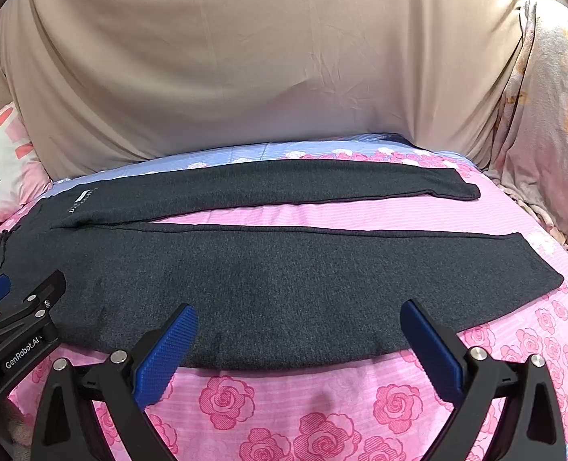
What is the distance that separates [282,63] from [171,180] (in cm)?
28.1

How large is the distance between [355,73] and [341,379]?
485 mm

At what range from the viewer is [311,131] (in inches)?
19.75

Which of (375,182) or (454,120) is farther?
(454,120)

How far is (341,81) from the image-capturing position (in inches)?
15.90

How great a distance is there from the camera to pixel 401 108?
0.44m

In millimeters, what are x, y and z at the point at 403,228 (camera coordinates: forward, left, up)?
(260, -137, 2)

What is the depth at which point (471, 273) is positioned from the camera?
189 mm

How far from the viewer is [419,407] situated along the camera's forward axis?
107 millimetres

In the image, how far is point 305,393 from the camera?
0.13 m

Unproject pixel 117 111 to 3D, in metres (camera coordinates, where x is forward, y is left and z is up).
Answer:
(0.391, 0.358, 0.252)

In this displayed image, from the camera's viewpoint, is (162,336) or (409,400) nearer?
(162,336)

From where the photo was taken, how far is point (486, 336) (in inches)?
5.31

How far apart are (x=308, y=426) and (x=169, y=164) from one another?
0.51 metres

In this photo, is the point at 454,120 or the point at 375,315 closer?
the point at 375,315

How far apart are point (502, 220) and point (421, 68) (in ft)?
1.09

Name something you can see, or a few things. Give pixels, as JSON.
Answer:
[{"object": "cuffs", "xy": [541, 263]}]

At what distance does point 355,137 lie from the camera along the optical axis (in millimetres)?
537
